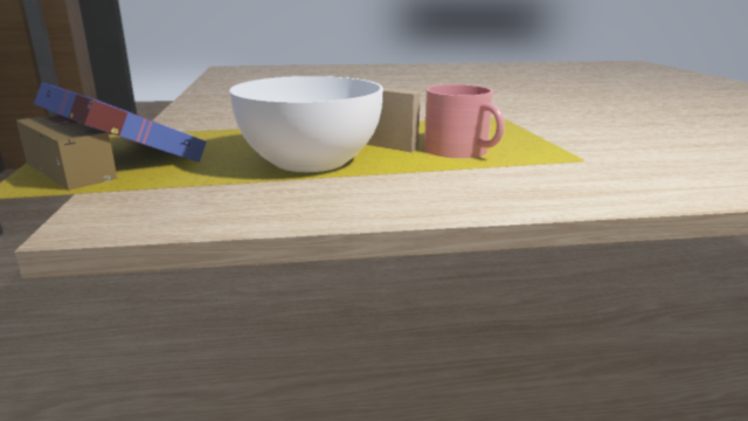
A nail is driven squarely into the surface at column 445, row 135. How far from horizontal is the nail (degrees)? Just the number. 0
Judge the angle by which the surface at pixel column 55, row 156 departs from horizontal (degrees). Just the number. 89
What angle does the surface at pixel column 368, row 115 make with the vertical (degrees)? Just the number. 8
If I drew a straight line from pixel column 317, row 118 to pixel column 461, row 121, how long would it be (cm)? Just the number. 19.7
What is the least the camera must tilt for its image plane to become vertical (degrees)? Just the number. 22
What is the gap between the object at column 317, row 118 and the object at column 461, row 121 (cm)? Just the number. 6.6
